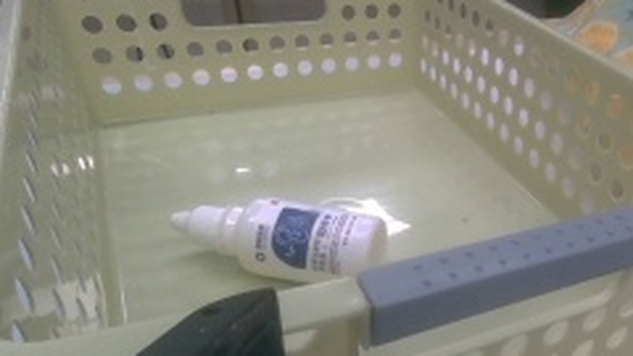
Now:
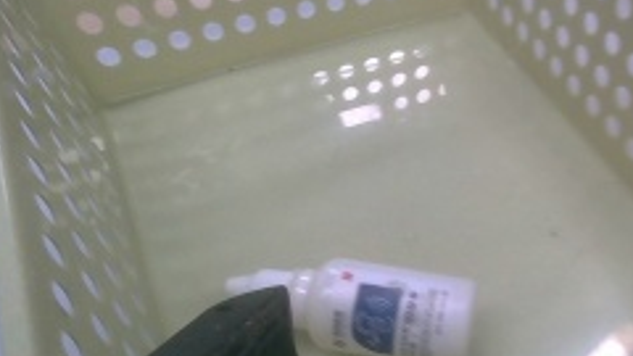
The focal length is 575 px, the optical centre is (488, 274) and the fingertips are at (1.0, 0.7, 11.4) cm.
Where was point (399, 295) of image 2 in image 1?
[315, 216]
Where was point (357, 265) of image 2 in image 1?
[285, 200]
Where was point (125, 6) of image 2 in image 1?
[133, 47]
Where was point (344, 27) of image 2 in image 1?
[310, 89]
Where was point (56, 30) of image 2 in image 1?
[73, 58]
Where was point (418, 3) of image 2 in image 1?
[373, 78]
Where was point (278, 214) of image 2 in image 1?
[230, 199]
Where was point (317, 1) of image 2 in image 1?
[290, 64]
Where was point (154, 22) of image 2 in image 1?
[154, 63]
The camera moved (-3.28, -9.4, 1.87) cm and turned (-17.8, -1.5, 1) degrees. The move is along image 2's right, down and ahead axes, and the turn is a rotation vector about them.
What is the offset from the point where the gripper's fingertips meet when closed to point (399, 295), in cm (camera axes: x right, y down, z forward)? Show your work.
Match in image 1: (315, 216)
Lens distortion: small
Corrected for the turn = (315, 216) rotated by (17.8, 1.5, -1) degrees = (315, 28)
Shift in y = 28 - 295 = -267 px
Pixels from centre = 28 - 274 = -246 px
Depth = (focal length * move down - pixels from centre * move ahead) / shift = (575 * (-9.4) - (-246) * 1.87) / (-267) = (-5405 - (-460.02)) / (-267) = -4944.98 / (-267) = 18.5 cm
Right of the camera = (x - centre x) * depth / focal length = (399 - 488) * 18.5 / 575 = -2.9 cm
Down from the camera = (y - centre y) * depth / focal length = (295 - 274) * 18.5 / 575 = 0.7 cm
Offset = (right, down, depth) - fingertips = (-2.9, 0.7, 18.5) - (1.0, 0.7, 11.4) = (-3.9, 0.0, 7.1) cm
Would closing now pinch that exact spot? no
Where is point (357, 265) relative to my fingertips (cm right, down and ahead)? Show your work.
Match in image 1: (285, 200)
Lens distortion: small
Corrected for the turn = (285, 200) rotated by (17.8, 1.5, -1) degrees = (281, 10)
Shift in y = 10 - 265 = -255 px
Pixels from centre = 10 - 274 = -264 px
Depth = (focal length * move down - pixels from centre * move ahead) / shift = (575 * (-9.4) - (-264) * 1.87) / (-255) = (-5405 - (-493.68)) / (-255) = -4911.32 / (-255) = 19.3 cm
Right of the camera = (x - centre x) * depth / focal length = (357 - 488) * 19.3 / 575 = -4.4 cm
Down from the camera = (y - centre y) * depth / focal length = (265 - 274) * 19.3 / 575 = -0.3 cm
Offset = (right, down, depth) - fingertips = (-4.4, -0.3, 19.3) - (1.0, 0.7, 11.4) = (-5.4, -1.0, 7.9) cm
Would closing now pinch that exact spot? no
